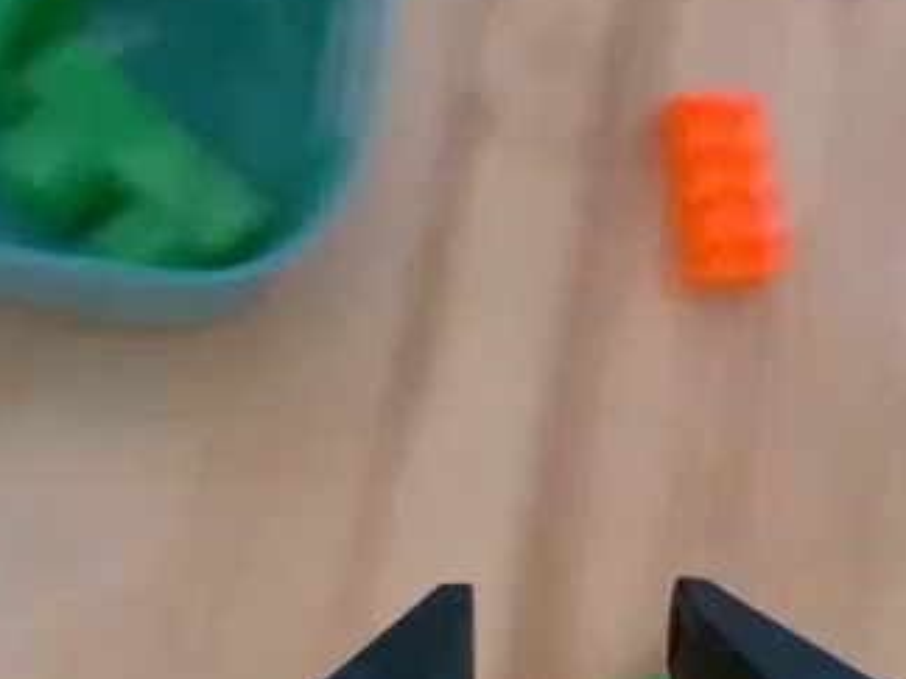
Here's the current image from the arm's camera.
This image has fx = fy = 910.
what depth is the orange studded block seen at (725, 208) at
Reply in plain English. Measured from the camera, the orange studded block seen at (725, 208) is 303 millimetres away.
To pick up the orange studded block seen at (725, 208), how wide is it across? Reply in plain English. The orange studded block seen at (725, 208) measures 37 millimetres across.
So how long's the orange studded block seen at (725, 208)? Reply in plain English. From one end to the other, the orange studded block seen at (725, 208) is roughly 70 millimetres.
